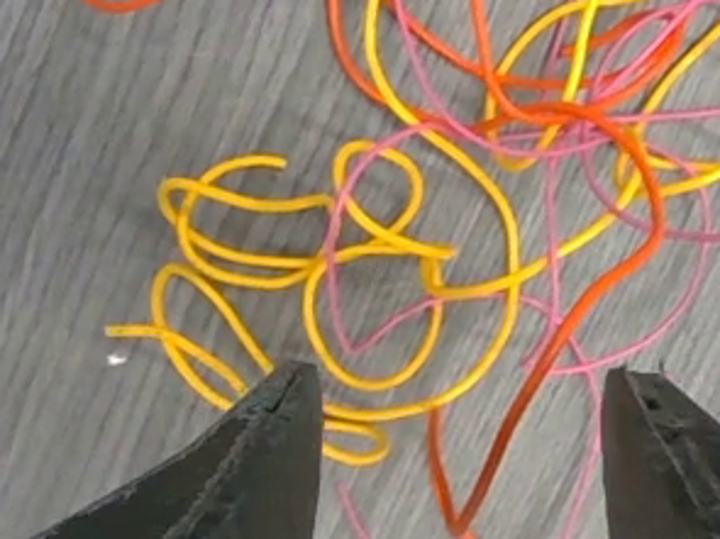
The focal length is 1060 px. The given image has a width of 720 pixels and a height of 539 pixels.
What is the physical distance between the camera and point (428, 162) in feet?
0.697

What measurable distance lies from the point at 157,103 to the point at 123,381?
0.184 feet

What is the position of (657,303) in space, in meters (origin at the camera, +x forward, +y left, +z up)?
(0.222, -0.065, -0.007)

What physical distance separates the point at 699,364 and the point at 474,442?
5.3 cm

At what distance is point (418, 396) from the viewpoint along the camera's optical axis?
0.224 m

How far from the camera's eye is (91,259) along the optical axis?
0.213 m

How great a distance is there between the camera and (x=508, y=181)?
0.702 feet

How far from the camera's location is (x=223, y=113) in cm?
20.8

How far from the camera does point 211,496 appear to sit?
3.88 inches

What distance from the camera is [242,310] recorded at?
217mm

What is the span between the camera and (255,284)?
0.685ft

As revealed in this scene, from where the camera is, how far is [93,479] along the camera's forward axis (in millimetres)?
223

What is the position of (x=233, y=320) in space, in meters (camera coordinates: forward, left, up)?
(0.214, 0.024, -0.010)

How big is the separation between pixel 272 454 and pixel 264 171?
107 mm

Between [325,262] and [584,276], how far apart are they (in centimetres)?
5.5

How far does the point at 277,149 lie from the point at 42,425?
2.85 inches

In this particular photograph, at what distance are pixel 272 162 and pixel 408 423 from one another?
0.204 feet

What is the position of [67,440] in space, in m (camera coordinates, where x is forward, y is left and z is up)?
(0.221, 0.058, -0.034)
